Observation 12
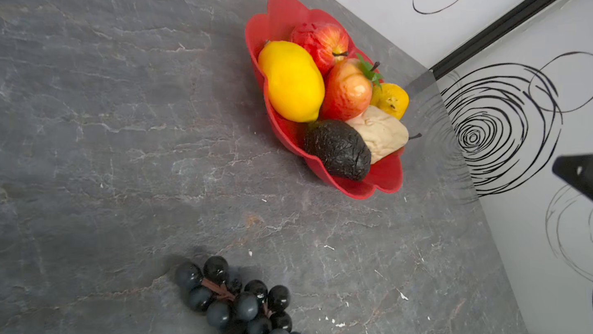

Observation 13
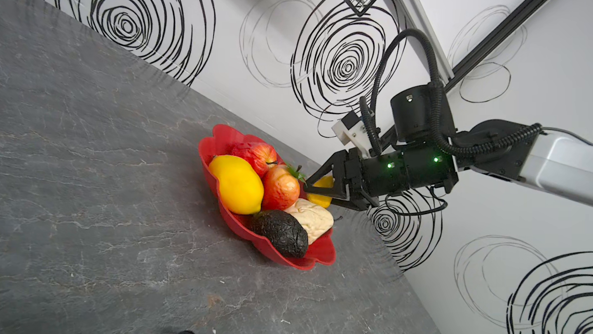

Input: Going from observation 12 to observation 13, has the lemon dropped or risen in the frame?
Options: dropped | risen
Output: dropped
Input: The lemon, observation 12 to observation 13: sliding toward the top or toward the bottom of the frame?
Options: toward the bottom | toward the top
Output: toward the bottom
